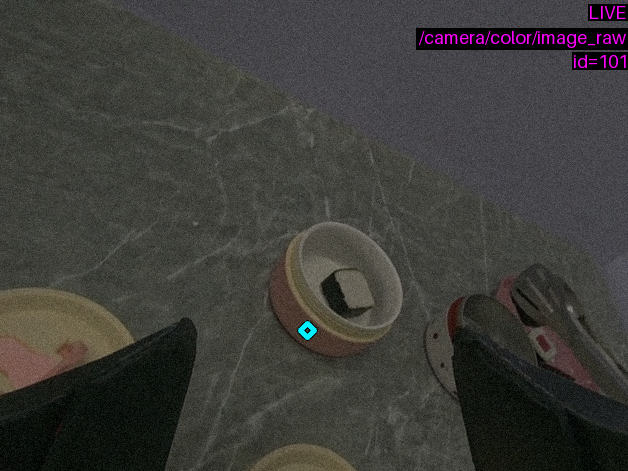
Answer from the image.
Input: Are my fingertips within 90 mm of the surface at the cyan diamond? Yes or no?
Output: No.
